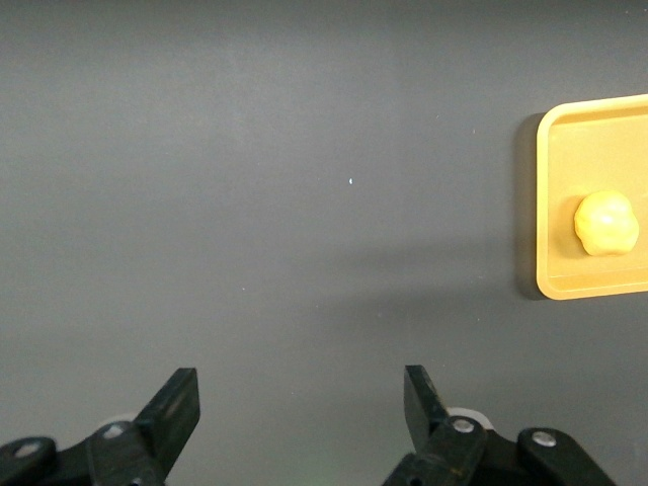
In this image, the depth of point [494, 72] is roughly 509 millimetres.
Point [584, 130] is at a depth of 523 millimetres.
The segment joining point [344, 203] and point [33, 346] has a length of 521 millimetres.
